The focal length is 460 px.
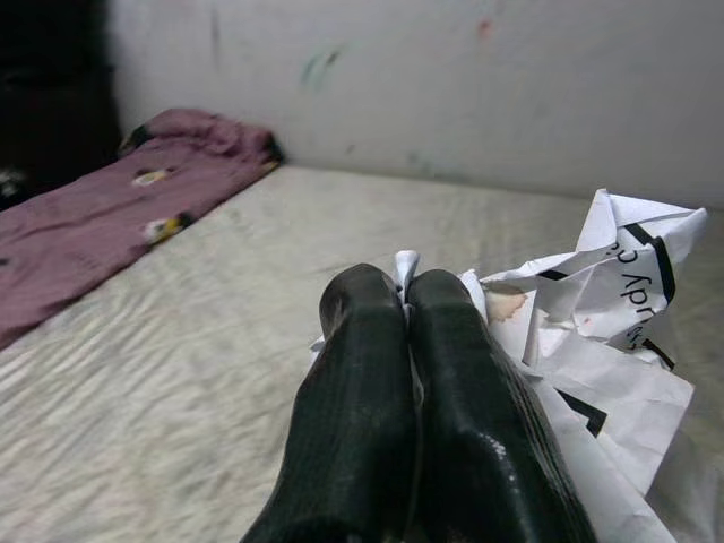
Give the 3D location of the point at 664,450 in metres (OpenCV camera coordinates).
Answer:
(0.059, 0.035, 0.089)

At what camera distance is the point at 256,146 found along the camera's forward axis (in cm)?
124.2

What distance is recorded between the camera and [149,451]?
52.5 centimetres

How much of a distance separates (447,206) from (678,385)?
102.6 centimetres

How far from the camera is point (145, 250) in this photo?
3.006 feet

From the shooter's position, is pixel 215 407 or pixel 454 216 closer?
pixel 215 407

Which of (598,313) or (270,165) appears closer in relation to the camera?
(598,313)

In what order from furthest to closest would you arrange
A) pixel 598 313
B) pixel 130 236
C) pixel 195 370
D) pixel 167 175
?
pixel 167 175 > pixel 130 236 > pixel 195 370 > pixel 598 313

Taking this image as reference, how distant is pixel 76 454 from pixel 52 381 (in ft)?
0.489

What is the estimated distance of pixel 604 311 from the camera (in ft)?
0.361

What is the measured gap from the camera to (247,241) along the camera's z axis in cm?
95.1

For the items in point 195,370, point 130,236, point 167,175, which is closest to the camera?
point 195,370

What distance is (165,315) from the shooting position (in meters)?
0.745

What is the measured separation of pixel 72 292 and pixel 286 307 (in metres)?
0.373

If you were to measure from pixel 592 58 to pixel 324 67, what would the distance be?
2.105 feet

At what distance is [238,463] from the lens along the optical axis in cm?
51.0

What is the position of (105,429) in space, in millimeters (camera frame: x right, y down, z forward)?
(-306, 190, 553)

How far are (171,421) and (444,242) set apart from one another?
60.2 centimetres

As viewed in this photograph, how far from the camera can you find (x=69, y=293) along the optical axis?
0.785m

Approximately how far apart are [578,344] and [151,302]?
0.785 metres

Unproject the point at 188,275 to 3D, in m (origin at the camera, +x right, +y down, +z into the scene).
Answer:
(-0.318, 0.009, 0.847)

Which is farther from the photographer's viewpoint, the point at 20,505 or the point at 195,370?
the point at 195,370

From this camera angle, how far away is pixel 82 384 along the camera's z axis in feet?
2.029
